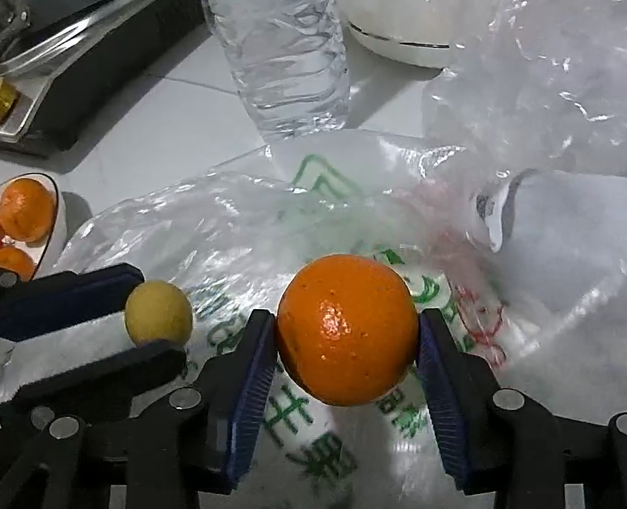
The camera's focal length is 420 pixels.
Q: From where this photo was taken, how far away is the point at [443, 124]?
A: 15.5 cm
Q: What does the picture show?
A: A black gripper holds an orange above a printed plastic bag on a white surface, with a small yellowish ball, a clear bottle and a bowl of orange fruit nearby.
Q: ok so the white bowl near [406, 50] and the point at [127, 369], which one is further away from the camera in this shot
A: the white bowl near [406, 50]
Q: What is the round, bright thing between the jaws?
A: It is an orange.
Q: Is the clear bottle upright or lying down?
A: The clear bottle is standing upright.
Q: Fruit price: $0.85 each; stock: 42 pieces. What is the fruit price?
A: The fruit price is $0.85 each.
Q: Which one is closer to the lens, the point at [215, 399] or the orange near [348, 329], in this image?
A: the point at [215, 399]
